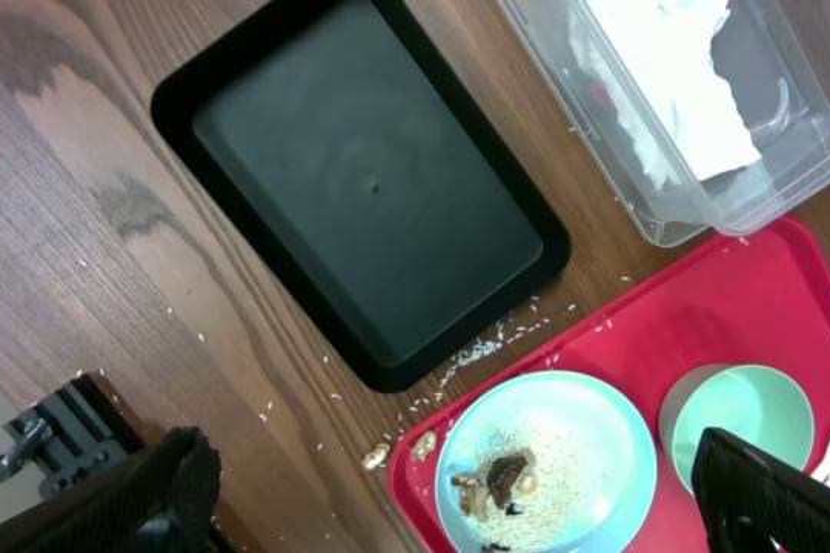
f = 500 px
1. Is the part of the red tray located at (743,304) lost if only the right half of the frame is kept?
No
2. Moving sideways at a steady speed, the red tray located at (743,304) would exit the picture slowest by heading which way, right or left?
Left
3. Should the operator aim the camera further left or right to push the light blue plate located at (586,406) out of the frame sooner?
Left
